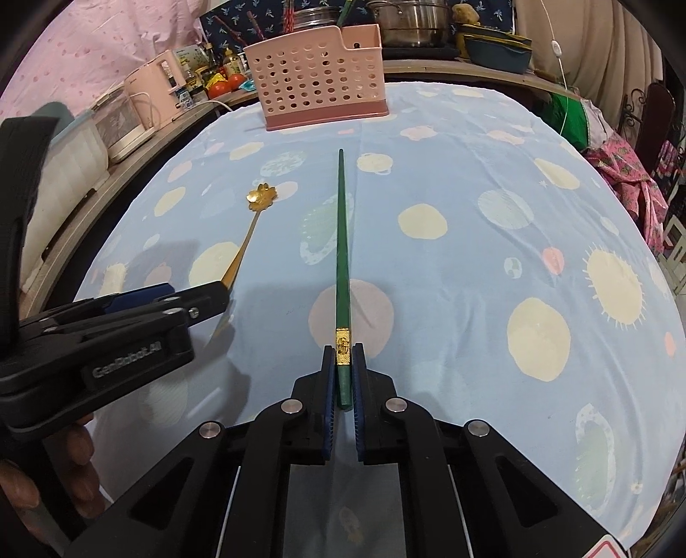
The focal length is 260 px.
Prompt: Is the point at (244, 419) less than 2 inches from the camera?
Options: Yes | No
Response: No

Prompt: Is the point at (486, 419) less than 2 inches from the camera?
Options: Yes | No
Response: No

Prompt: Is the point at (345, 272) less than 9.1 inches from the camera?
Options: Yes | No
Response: Yes

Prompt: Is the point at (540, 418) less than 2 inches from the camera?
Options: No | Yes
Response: No

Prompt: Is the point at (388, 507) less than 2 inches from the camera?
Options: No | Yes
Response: No

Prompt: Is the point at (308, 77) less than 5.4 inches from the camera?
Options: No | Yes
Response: No

